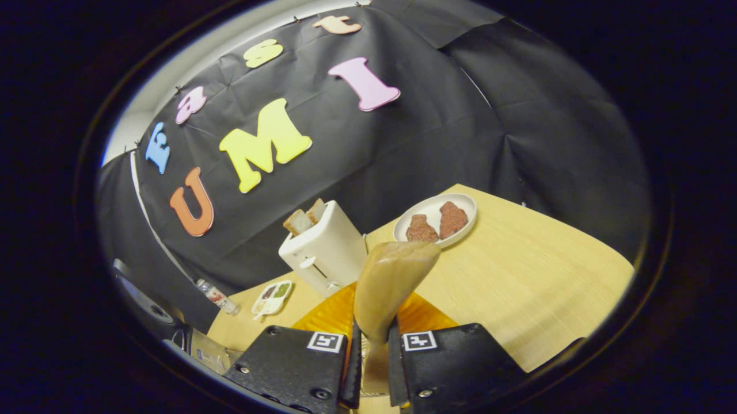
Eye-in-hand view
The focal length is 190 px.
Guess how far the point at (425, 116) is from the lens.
56.1 cm.
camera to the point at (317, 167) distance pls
60.8 cm.
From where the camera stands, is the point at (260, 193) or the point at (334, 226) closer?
The point at (334, 226).
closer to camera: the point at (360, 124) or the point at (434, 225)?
The point at (434, 225).
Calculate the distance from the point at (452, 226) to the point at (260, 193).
65.7 cm.
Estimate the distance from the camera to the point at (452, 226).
33.7 cm.
